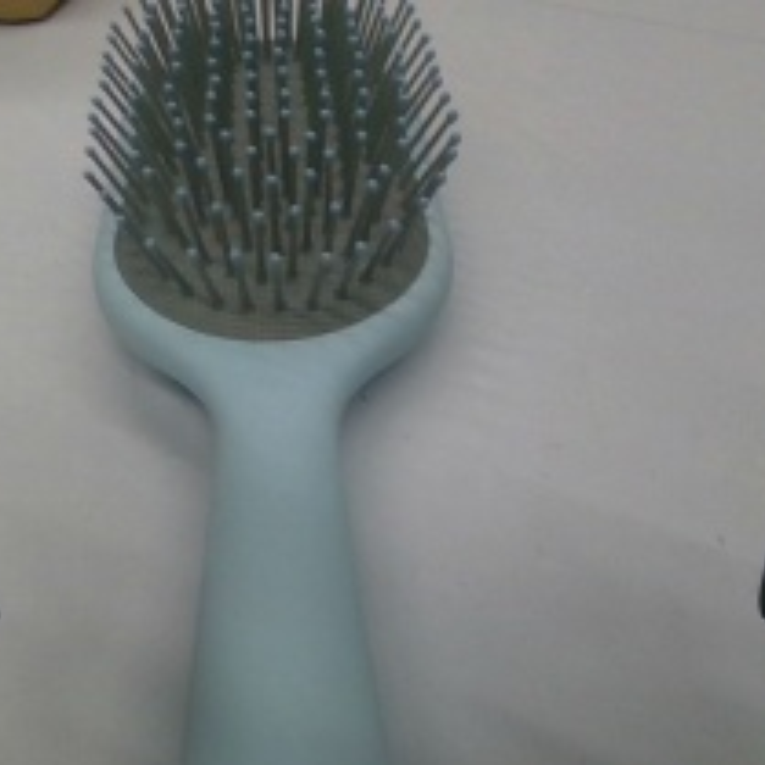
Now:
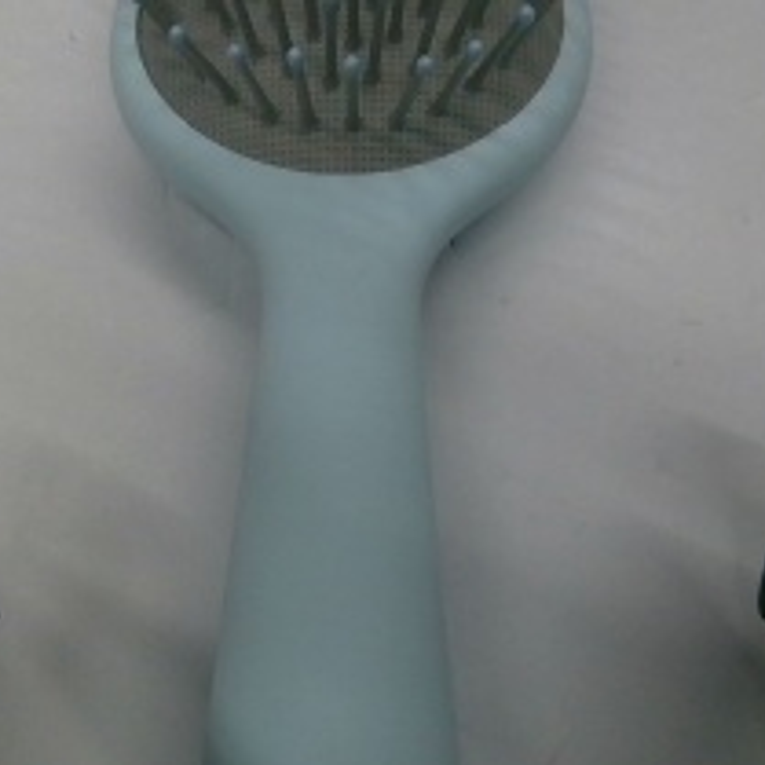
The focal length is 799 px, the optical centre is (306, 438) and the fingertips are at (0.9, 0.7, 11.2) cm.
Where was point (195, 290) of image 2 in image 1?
[160, 442]
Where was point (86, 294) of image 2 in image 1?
[68, 447]
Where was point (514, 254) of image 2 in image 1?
[410, 404]
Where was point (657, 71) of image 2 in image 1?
[506, 274]
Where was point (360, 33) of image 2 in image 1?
[281, 246]
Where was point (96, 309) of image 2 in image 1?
[77, 458]
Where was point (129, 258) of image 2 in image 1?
[105, 419]
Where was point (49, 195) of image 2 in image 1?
[38, 375]
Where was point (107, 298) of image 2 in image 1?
[87, 450]
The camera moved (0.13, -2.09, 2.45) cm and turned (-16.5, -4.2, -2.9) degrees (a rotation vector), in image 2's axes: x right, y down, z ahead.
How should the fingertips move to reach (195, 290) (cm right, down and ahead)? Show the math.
Same point in image 1: (160, 442)
Lens distortion: small
Corrected for the turn = (160, 442) rotated by (16.5, 4.2, 2.9) degrees = (221, 201)
Shift in y = 201 - 290 = -89 px
Pixels from centre = 201 - 438 = -237 px
Depth = (focal length * move down - pixels from centre * move ahead) / shift = (799 * (-2.09) - (-237) * 2.45) / (-89) = (-1669.91 - (-580.65)) / (-89) = -1089.26 / (-89) = 12.2 cm
Right of the camera = (x - centre x) * depth / focal length = (195 - 306) * 12.2 / 799 = -1.7 cm
Down from the camera = (y - centre y) * depth / focal length = (290 - 438) * 12.2 / 799 = -2.3 cm
Offset = (right, down, depth) - fingertips = (-1.7, -2.3, 12.2) - (0.9, 0.7, 11.2) = (-2.6, -3.0, 1.0) cm
Between the fingers? no
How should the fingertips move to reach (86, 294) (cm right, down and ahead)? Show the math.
Same point in image 1: (68, 447)
Lens distortion: small
Corrected for the turn = (68, 447) rotated by (16.5, 4.2, 2.9) degrees = (128, 202)
Shift in y = 202 - 294 = -92 px
Pixels from centre = 202 - 438 = -236 px
Depth = (focal length * move down - pixels from centre * move ahead) / shift = (799 * (-2.09) - (-236) * 2.45) / (-92) = (-1669.91 - (-578.2)) / (-92) = -1091.71 / (-92) = 11.9 cm
Right of the camera = (x - centre x) * depth / focal length = (86 - 306) * 11.9 / 799 = -3.3 cm
Down from the camera = (y - centre y) * depth / focal length = (294 - 438) * 11.9 / 799 = -2.1 cm
Offset = (right, down, depth) - fingertips = (-3.3, -2.1, 11.9) - (0.9, 0.7, 11.2) = (-4.2, -2.8, 0.7) cm
Between the fingers? no
